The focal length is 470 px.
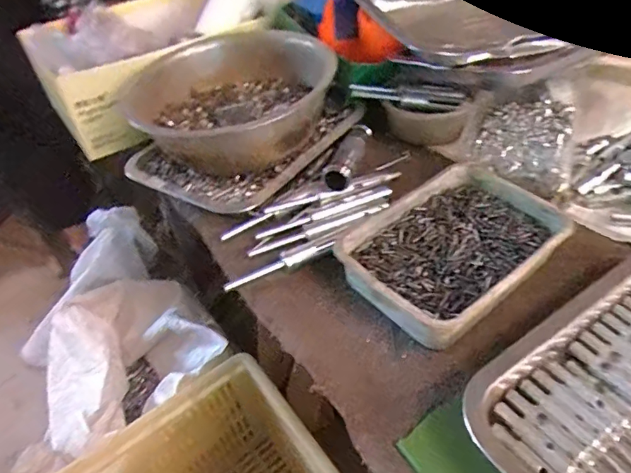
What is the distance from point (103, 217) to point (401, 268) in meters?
0.681

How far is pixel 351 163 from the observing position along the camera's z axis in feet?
1.576

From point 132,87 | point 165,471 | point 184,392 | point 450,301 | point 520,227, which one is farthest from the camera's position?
point 165,471

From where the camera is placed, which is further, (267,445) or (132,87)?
(267,445)

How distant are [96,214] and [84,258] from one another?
0.283 feet

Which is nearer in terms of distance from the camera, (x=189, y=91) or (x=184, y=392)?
(x=189, y=91)

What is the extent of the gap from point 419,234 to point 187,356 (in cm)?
57.3

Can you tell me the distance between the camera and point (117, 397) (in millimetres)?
759

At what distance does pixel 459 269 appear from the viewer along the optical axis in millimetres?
385

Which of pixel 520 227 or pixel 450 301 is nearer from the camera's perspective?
pixel 450 301

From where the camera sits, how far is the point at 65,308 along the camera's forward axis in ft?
2.834

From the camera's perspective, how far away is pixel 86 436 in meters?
0.700

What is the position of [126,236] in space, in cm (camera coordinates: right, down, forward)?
(-35.3, -0.1, 88.5)

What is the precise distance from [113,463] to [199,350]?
0.698 ft

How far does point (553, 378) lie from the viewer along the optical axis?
31.2 cm

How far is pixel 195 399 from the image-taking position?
711 millimetres

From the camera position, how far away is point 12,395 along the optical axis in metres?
1.075

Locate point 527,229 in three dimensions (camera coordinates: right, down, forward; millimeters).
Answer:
(182, -6, 407)

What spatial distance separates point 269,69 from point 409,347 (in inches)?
15.21

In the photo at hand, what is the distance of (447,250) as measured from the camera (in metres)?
0.404

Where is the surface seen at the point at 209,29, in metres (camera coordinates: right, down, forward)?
(-0.133, -0.259, 0.592)

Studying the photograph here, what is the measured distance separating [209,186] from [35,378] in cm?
84.2

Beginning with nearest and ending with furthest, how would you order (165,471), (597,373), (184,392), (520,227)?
1. (597,373)
2. (520,227)
3. (184,392)
4. (165,471)
